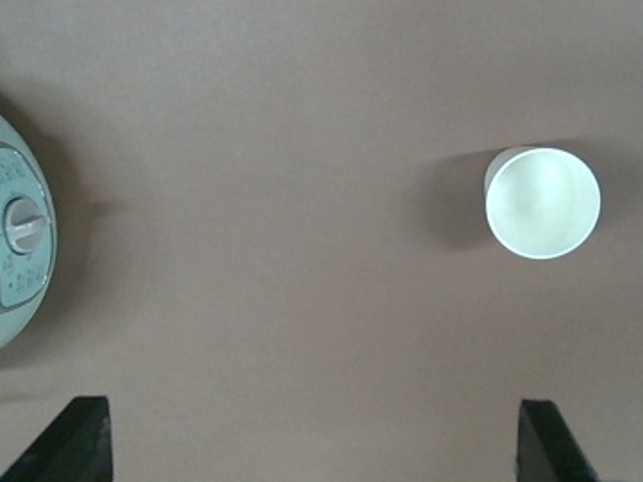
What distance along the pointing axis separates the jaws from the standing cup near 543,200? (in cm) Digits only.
34.1
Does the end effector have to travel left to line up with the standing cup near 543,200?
No
